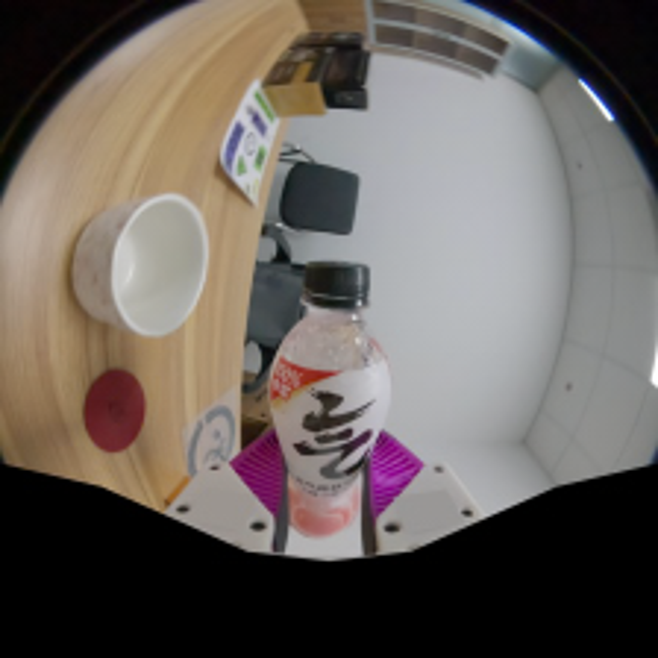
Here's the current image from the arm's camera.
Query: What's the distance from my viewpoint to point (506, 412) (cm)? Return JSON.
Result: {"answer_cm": 151.9}
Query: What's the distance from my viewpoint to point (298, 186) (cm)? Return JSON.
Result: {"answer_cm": 116.3}
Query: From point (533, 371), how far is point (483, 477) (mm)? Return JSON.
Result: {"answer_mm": 869}
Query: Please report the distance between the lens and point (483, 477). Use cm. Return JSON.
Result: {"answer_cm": 119.5}
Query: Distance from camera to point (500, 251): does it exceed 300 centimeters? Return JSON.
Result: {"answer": false}
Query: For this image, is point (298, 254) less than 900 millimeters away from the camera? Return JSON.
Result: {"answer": false}
